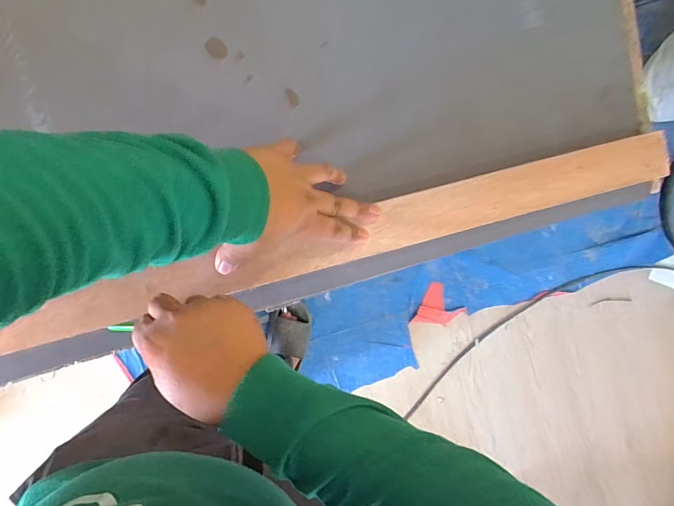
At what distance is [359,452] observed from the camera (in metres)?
0.276

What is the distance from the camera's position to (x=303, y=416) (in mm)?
285

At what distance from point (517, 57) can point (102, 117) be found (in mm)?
447

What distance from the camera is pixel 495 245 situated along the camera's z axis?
1.285 meters

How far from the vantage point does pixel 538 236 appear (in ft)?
4.385

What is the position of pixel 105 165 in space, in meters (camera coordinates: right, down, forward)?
(-0.109, -0.041, 0.190)

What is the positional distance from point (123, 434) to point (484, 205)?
48.1 cm

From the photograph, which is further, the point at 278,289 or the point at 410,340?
the point at 410,340

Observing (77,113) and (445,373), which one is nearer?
(77,113)

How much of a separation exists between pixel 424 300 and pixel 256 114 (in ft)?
3.323

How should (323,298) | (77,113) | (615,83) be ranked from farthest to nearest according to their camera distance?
(323,298) → (615,83) → (77,113)

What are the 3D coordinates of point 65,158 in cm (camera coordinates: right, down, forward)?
(-12.0, -4.2, 17.6)

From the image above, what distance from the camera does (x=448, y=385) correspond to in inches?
53.92

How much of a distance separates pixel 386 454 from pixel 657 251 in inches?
62.16

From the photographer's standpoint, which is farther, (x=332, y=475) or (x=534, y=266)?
(x=534, y=266)

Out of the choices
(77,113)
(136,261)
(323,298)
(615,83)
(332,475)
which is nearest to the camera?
(136,261)

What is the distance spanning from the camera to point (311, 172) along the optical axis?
0.385 m

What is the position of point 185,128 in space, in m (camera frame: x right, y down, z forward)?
(-0.151, -0.124, 0.407)

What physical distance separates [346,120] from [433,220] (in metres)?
0.139

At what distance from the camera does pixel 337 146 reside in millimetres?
443

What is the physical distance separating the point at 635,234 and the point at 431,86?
1.273 metres

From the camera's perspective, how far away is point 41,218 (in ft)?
0.521

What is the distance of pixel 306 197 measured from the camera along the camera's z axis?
366 mm
